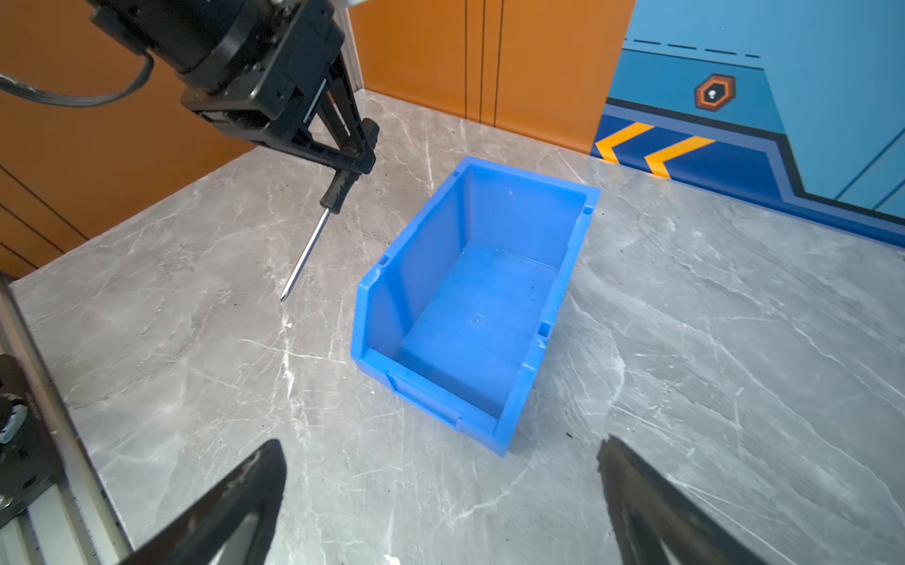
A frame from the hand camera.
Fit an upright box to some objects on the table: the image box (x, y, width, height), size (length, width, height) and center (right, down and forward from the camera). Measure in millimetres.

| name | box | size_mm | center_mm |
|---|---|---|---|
| blue plastic bin | [351, 157, 249, 299] | [240, 149, 112] | [28, 7, 322] |

